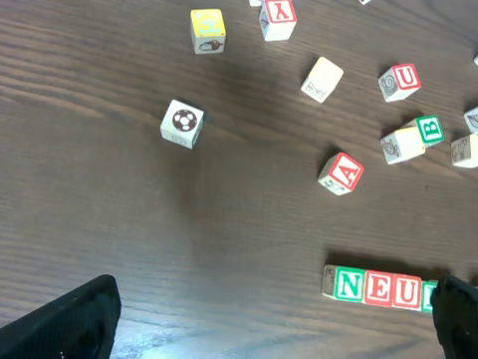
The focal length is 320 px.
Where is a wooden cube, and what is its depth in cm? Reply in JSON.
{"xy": [400, 81], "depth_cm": 35.6}
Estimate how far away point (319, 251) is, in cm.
32.7
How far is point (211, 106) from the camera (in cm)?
33.1
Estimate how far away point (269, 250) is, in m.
0.315
